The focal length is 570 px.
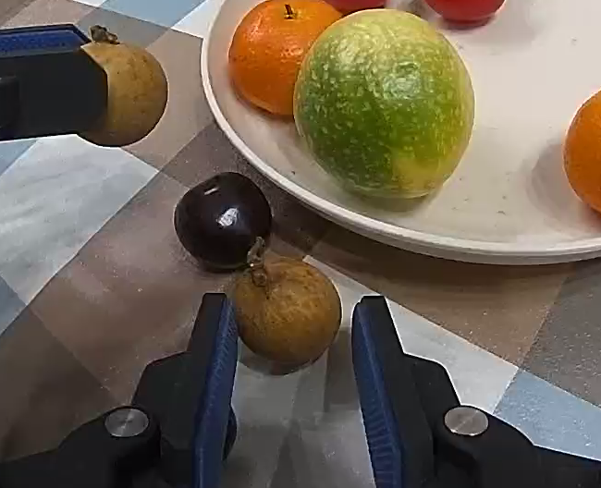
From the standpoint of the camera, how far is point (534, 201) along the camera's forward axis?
0.528ft

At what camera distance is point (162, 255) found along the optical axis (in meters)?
0.18

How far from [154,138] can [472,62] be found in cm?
12.6

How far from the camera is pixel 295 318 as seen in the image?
0.432 ft

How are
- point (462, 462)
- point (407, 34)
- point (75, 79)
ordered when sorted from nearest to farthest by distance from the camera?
1. point (462, 462)
2. point (75, 79)
3. point (407, 34)

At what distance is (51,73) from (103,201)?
0.311 feet

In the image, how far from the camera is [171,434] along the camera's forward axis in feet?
0.27

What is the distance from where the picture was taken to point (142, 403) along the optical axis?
9.1cm

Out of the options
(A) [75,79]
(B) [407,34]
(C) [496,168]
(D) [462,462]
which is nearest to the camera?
(D) [462,462]

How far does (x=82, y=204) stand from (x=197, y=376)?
5.03 inches

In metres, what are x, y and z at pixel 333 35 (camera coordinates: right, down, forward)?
(0.009, -0.056, 0.146)

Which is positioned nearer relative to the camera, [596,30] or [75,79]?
[75,79]

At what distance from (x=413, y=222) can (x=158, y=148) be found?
103 millimetres

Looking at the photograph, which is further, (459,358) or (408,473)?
(459,358)

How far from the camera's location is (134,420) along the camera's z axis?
82 millimetres

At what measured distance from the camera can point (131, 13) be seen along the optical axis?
0.918ft

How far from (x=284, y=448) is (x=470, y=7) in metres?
0.17

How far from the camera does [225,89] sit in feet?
0.62

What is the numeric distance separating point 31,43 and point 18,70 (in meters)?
0.01

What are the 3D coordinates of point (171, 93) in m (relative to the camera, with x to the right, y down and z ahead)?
(-0.055, -0.063, 0.229)

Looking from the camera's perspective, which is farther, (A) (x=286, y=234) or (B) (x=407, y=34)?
(A) (x=286, y=234)

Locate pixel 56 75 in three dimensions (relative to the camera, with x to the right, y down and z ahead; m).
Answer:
(-0.053, -0.035, 0.110)

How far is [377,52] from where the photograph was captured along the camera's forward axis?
137mm
